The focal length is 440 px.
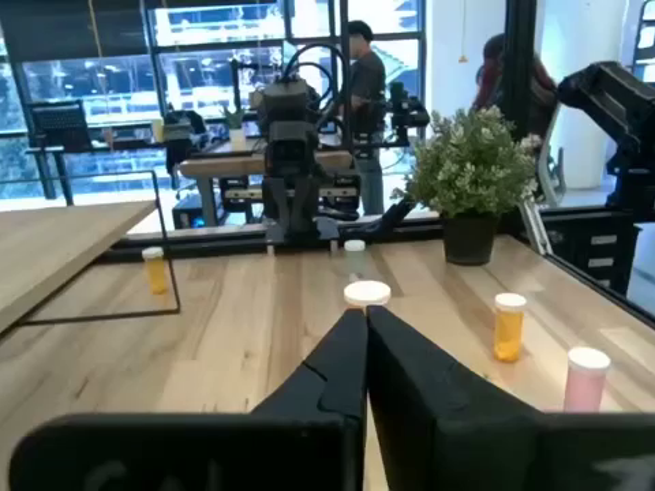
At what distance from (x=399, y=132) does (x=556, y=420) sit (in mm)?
2266

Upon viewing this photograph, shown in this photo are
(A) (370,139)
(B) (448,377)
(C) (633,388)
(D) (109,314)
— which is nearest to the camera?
(B) (448,377)

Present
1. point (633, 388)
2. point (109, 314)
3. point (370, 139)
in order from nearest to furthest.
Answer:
point (633, 388) → point (109, 314) → point (370, 139)

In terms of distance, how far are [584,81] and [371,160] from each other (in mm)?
1759

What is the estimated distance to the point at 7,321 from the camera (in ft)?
0.803

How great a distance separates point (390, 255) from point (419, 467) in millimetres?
655

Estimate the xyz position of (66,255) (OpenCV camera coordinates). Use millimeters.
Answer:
(-198, 8, 330)

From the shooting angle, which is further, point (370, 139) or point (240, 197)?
point (370, 139)

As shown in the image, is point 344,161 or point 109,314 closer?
point 109,314

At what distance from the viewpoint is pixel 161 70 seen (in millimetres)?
3677

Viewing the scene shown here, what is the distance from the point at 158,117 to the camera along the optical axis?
145.10 inches

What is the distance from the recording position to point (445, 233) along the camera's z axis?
0.655 m

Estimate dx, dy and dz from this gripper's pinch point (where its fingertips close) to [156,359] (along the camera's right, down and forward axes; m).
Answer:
(-0.188, 0.099, 0.348)

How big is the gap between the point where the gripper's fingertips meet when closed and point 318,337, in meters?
0.382

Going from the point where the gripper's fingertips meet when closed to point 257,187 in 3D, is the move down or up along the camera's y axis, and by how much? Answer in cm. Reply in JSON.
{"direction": "up", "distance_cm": 9.8}

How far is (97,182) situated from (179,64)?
48.71 inches

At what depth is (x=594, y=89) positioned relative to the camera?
2.937 ft

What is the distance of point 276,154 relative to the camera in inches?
22.46

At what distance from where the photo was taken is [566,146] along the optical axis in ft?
12.950

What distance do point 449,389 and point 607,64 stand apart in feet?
3.399

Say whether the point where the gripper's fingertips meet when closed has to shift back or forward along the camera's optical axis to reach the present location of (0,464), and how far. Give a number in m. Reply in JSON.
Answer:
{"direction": "forward", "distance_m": 0.218}

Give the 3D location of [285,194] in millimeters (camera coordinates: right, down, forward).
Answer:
(-53, -65, 563)

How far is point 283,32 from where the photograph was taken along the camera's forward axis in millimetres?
3624

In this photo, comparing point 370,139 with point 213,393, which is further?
point 370,139

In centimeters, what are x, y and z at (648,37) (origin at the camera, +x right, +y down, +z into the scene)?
(265.5, -172.2, 366.9)

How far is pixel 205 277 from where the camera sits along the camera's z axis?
2.190 ft

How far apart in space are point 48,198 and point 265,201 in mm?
4071
